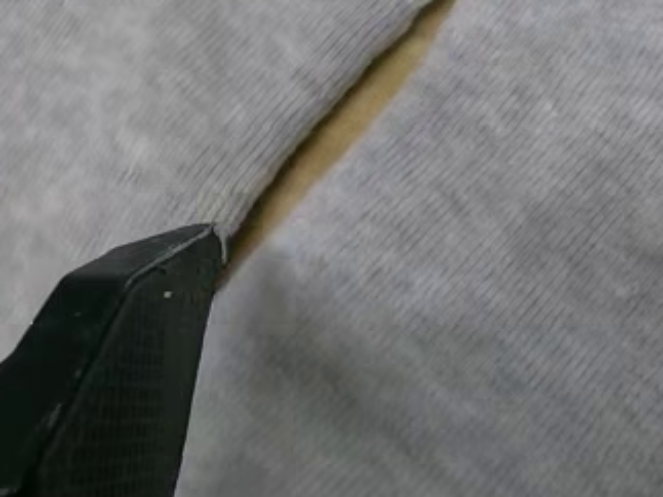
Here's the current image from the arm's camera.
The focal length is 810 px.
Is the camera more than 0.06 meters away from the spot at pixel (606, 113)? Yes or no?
yes
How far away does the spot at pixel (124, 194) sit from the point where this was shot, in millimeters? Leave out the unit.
128
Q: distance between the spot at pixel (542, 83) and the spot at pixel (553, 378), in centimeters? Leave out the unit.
4.3
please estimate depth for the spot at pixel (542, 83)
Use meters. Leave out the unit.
0.117
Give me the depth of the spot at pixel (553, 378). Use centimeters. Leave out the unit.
10.8
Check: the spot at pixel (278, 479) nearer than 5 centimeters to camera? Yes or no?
no
